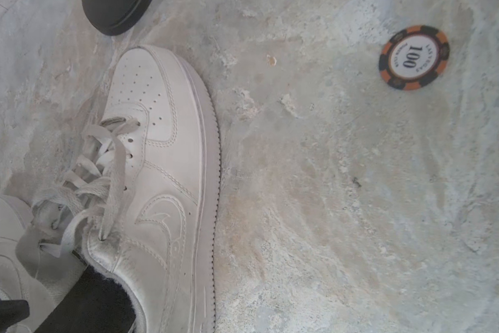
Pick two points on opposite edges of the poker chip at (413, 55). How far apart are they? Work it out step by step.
Real span ≈ 4.1 cm
Opposite edges: (397, 32), (431, 81)
Apparent span = sqrt((431 - 397)^2 + (81 - 32)^2) = 60 px
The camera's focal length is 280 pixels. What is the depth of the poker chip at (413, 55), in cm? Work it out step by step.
Depth = focal length * real span / apparent span = 280 * 4.1 / 60 = 19.1 cm
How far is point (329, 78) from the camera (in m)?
0.219
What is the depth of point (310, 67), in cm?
22.7
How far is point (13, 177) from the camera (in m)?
0.429
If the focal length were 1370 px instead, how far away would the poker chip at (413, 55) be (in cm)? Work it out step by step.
Depth = focal length * real span / apparent span = 1370 * 4.1 / 60 = 93.6 cm
